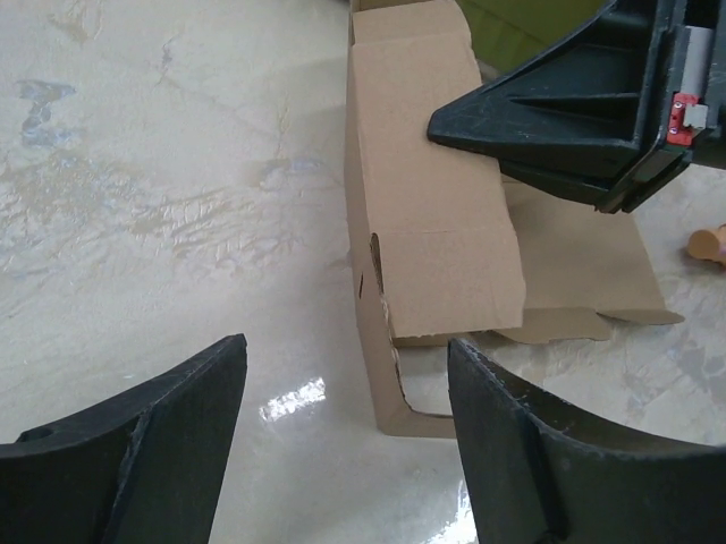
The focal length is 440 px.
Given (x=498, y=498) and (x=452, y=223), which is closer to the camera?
(x=498, y=498)

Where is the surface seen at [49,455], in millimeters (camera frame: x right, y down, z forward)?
(-42, 24, 58)

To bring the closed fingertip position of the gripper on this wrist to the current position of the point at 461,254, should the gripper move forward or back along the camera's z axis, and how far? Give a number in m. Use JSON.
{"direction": "forward", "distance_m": 0.022}

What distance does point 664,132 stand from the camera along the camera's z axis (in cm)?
15.1

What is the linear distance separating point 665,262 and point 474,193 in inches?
9.09

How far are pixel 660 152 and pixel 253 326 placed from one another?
0.204 m

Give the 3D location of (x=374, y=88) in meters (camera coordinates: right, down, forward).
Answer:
(0.002, -0.086, 0.202)

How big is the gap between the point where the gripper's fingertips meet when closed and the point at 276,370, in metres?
0.104

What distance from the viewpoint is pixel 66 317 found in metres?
0.230

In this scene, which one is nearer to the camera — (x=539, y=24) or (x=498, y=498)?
(x=498, y=498)

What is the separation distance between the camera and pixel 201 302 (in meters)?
0.247

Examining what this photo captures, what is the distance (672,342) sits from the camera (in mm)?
297

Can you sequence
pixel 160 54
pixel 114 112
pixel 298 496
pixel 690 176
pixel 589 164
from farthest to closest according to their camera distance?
pixel 690 176 → pixel 160 54 → pixel 114 112 → pixel 298 496 → pixel 589 164

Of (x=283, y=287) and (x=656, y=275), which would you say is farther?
(x=656, y=275)

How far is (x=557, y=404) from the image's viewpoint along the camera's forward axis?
0.091 m

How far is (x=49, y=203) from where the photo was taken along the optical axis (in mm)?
254

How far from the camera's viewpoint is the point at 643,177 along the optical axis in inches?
6.76

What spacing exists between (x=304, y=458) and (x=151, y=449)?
15.3cm

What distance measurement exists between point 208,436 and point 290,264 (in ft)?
0.534

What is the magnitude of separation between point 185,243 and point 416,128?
0.152 metres

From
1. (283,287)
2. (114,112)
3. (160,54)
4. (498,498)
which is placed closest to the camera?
(498,498)

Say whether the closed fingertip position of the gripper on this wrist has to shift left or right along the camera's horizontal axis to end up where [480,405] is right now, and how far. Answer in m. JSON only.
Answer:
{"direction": "right", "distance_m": 0.035}

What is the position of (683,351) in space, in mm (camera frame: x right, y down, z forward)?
(211, 51, 295)

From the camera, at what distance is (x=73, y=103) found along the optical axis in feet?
0.937

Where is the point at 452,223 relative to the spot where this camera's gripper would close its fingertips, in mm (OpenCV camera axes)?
(40, -45, 26)

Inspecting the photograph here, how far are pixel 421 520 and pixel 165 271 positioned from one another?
19.2 centimetres

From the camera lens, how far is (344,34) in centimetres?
36.3
